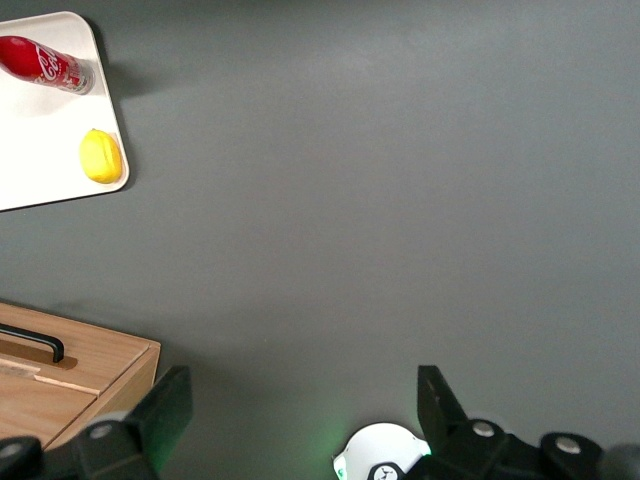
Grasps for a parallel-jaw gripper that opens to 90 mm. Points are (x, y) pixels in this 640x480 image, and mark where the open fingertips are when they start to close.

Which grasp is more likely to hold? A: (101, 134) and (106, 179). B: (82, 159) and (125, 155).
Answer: B

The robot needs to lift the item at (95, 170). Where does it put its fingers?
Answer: [[105, 186], [108, 129]]

